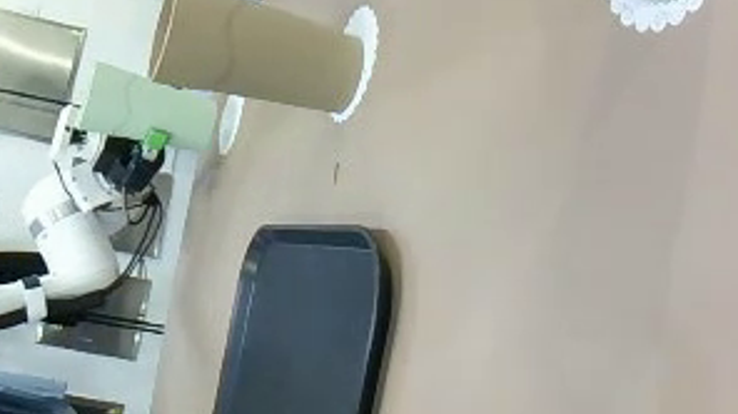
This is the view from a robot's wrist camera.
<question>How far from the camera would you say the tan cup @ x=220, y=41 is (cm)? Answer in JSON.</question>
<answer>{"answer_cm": 65.1}</answer>
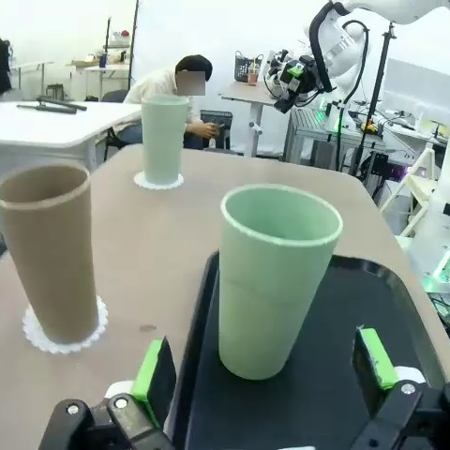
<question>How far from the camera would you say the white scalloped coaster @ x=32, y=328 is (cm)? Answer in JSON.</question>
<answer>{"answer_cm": 27.6}</answer>
